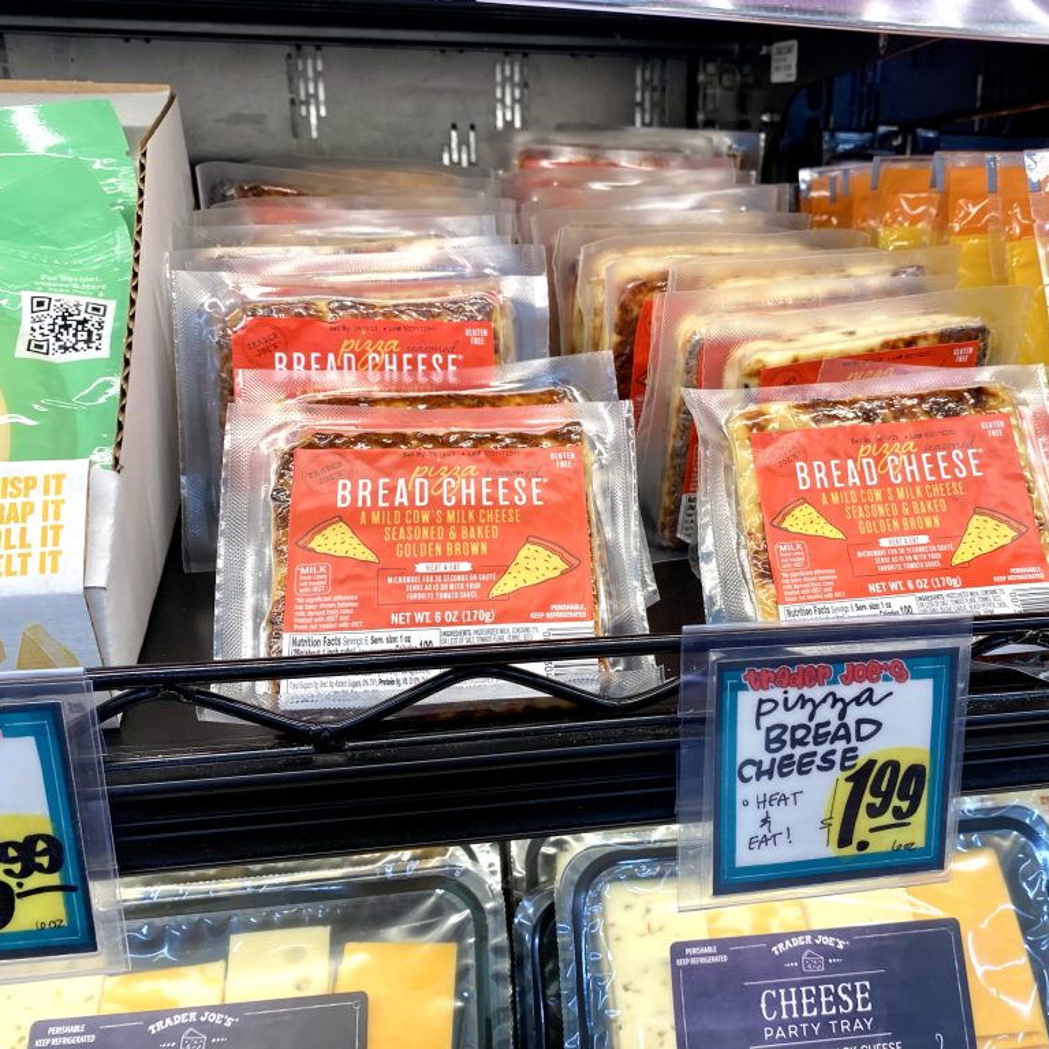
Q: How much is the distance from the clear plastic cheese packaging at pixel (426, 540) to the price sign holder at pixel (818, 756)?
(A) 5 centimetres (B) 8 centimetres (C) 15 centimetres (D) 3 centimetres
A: (C) 15 centimetres
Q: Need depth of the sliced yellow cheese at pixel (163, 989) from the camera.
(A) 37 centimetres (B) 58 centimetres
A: (B) 58 centimetres
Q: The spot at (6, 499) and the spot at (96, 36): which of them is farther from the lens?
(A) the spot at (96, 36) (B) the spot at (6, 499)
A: (A) the spot at (96, 36)
